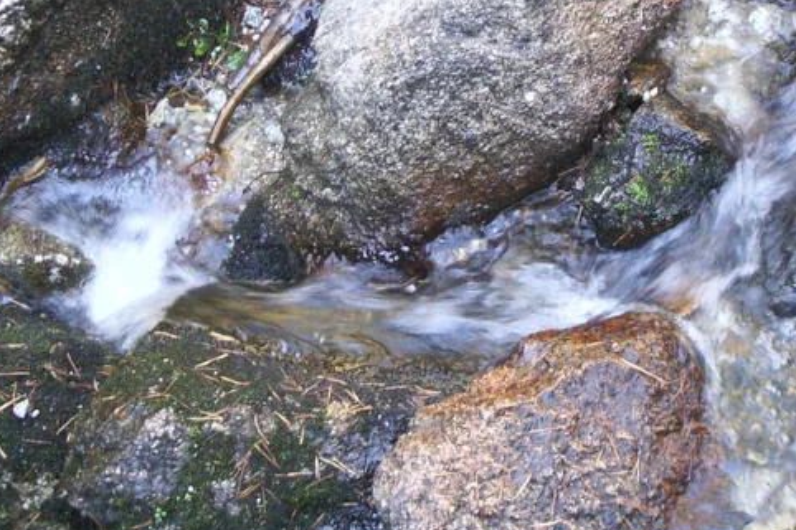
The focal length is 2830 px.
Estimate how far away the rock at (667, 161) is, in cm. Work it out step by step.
Edges: (582, 217), (719, 121)
Actual size ≈ 17.8 cm
Apparent size = √((719 - 582)² + (217 - 121)²) = 167 px
Depth = focal length × actual size / apparent size = 2830 × 17.8 / 167 = 301.6 cm
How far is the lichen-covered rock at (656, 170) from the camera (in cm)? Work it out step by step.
Edges: (583, 218), (719, 121)
Actual size ≈ 17.8 cm
Apparent size = √((719 - 583)² + (218 - 121)²) = 167 px
Depth = focal length × actual size / apparent size = 2830 × 17.8 / 167 = 301.6 cm
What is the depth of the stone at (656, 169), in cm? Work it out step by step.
Edges: (582, 217), (718, 120)
Actual size ≈ 17.8 cm
Apparent size = √((718 - 582)² + (217 - 120)²) = 167 px
Depth = focal length × actual size / apparent size = 2830 × 17.8 / 167 = 301.6 cm
